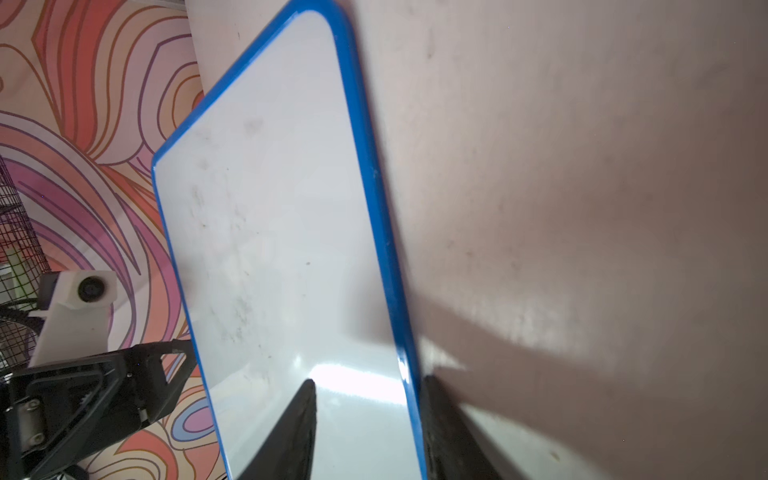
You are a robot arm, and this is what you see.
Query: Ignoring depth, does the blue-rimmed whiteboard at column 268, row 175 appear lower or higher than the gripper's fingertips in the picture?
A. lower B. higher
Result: B
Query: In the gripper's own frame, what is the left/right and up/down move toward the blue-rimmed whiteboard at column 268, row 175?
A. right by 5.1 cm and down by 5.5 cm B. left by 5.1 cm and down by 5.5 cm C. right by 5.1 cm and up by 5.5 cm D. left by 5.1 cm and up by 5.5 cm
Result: D
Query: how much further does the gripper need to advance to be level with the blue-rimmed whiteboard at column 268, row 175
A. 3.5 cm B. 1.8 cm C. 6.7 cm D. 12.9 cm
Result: C
